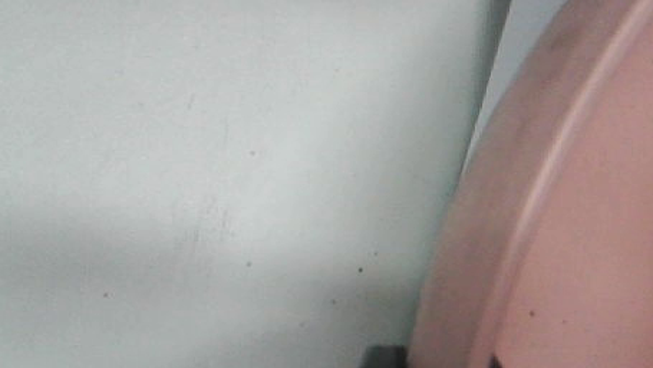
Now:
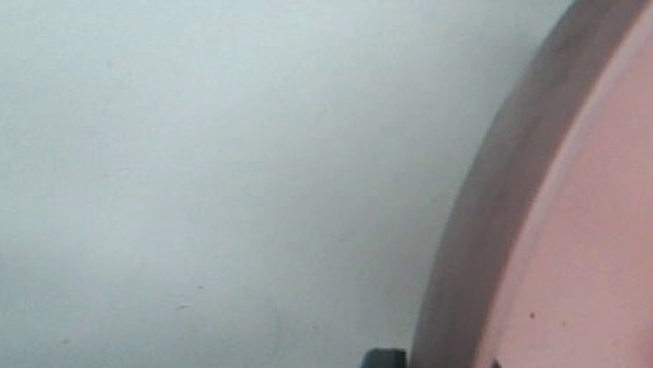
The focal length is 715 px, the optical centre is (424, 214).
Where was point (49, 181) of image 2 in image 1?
out of view
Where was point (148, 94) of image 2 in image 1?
out of view
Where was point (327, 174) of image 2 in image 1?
out of view
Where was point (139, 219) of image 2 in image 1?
out of view
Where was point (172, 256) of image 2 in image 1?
out of view
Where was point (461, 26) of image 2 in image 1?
out of view
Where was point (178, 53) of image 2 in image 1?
out of view
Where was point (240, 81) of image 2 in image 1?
out of view
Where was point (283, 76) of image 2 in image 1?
out of view
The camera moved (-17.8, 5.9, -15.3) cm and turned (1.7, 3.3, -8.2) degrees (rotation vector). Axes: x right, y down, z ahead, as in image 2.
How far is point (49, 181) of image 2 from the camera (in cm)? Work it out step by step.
Same point in image 1: out of view, so can't triangulate
Estimated depth ≈ 19.2 cm
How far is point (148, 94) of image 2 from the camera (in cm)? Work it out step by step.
Same point in image 1: out of view, so can't triangulate
Estimated depth ≈ 20.1 cm
